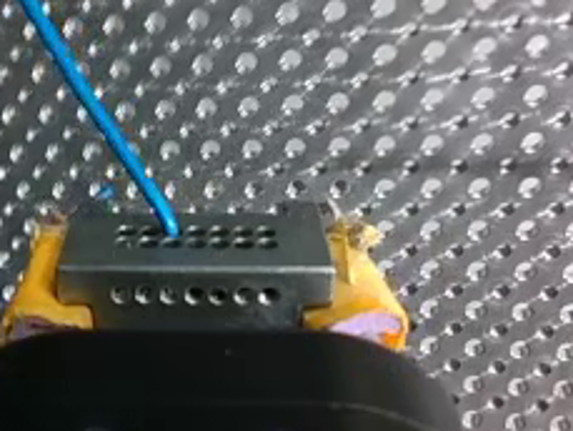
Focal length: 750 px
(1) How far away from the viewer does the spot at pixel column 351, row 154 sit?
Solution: About 34 cm.
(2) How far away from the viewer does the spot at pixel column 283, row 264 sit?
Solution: About 12 cm.
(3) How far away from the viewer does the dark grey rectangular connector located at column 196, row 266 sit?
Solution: About 12 cm.
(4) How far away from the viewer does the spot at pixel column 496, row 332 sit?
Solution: About 37 cm.
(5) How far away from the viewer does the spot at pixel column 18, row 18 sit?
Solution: About 34 cm.
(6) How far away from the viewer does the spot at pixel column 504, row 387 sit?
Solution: About 38 cm.
